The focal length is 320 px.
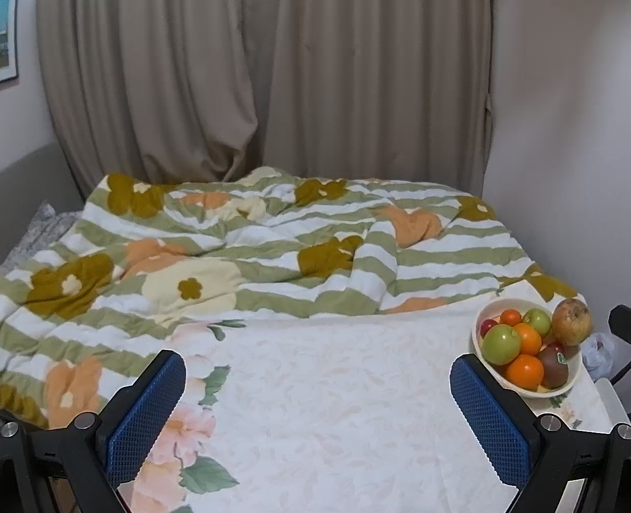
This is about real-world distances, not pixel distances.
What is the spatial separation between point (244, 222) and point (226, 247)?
0.326ft

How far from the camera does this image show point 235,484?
0.891 ft

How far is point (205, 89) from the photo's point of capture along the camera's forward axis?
111.2 cm

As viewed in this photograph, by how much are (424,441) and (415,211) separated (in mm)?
901

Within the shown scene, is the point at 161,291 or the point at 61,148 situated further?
the point at 61,148

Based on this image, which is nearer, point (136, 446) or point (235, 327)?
point (136, 446)

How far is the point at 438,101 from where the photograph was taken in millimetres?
1308

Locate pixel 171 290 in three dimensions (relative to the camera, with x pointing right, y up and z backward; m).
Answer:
(-0.376, -0.087, -0.762)

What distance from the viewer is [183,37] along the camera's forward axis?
0.986 meters

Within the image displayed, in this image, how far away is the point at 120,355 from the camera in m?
0.619

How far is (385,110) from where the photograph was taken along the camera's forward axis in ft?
4.334

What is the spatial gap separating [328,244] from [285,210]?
1.046 ft

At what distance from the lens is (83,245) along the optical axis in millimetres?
868

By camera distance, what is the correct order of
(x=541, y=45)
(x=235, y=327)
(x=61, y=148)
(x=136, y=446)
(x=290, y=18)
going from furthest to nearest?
(x=61, y=148) → (x=290, y=18) → (x=541, y=45) → (x=235, y=327) → (x=136, y=446)

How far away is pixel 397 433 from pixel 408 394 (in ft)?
0.195

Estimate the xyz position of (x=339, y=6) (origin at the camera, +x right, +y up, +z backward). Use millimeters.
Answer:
(97, 1055, -1025)

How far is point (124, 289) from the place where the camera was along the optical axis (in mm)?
772

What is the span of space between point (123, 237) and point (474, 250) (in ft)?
3.810

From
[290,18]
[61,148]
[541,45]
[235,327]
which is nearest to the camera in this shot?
[235,327]

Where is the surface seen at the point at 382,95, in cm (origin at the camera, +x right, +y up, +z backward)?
(30.0, 72.9, -127.4)

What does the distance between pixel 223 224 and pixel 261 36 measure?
33.18 inches

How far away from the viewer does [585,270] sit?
75.4 cm
